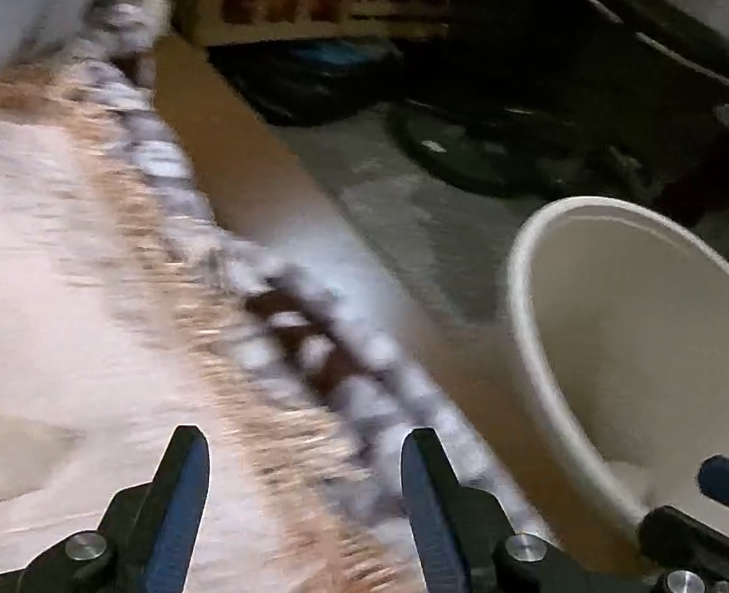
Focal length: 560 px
pixel 290,53 distance to camera (centimeters) = 101.4
distance camera to pixel 327,512 (centimeters) = 17.5
farthest of pixel 418,122 and pixel 529,345 = pixel 418,122
pixel 241,419 depth from viewpoint (centimeters) = 19.6
pixel 67,170 distance from lens (centimeters) = 24.1
